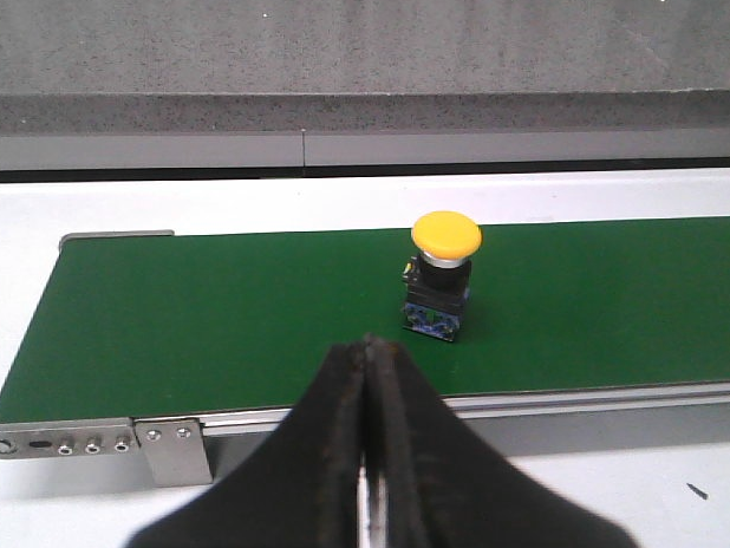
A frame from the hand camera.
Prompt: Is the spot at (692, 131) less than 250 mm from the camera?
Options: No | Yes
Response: No

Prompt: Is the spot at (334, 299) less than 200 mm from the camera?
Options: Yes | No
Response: No

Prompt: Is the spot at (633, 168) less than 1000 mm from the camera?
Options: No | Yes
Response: Yes

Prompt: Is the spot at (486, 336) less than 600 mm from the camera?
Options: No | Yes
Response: Yes

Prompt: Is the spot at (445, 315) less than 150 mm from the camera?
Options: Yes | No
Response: No

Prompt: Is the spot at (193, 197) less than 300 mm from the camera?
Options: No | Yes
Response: No

